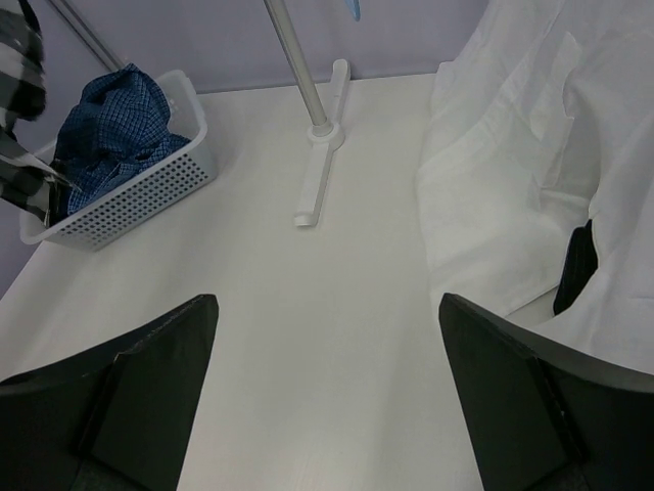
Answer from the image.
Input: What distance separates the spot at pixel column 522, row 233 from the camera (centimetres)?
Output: Roughly 45.6 centimetres.
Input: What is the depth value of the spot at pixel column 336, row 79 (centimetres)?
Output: 72.5 centimetres, roughly.
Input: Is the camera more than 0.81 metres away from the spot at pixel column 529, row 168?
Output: No.
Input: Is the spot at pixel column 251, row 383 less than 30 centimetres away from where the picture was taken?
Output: No.
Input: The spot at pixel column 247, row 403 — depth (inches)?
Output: Looks like 18.7 inches.
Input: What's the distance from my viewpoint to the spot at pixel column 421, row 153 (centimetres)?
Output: 59.0 centimetres.
